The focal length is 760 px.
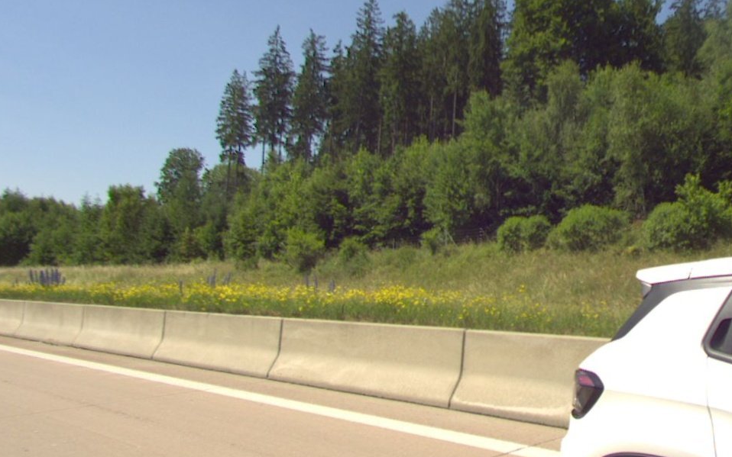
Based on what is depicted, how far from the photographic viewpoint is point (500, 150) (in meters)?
51.9

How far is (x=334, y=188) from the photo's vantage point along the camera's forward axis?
208 feet

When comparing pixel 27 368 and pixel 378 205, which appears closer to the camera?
pixel 27 368

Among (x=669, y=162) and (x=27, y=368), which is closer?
(x=27, y=368)

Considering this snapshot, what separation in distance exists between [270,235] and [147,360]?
5628 cm

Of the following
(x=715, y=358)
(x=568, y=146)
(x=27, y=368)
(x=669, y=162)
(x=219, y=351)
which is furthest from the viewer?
(x=568, y=146)

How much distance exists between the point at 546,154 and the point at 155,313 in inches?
1643

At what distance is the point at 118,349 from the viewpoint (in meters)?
14.4

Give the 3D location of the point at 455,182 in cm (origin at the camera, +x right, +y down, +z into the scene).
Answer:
(609, -304, 5146)

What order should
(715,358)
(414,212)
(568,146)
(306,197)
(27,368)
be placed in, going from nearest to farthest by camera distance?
(715,358)
(27,368)
(568,146)
(414,212)
(306,197)

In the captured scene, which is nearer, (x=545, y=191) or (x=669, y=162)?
(x=669, y=162)

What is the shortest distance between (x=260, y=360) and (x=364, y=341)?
2.23 meters

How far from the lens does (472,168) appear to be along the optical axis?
51.2 meters

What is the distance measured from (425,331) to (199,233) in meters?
76.8

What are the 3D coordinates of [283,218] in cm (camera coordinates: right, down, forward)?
(-668, -76, 6685)

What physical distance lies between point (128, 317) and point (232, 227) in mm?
61239

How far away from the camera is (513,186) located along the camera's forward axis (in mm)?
51739

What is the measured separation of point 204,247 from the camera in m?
81.8

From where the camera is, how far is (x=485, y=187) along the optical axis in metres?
50.7

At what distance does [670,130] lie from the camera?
42.6 metres

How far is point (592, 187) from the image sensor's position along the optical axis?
151 feet

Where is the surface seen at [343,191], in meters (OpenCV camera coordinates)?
(-1.61, -2.89, 62.48)

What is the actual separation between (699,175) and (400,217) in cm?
2327
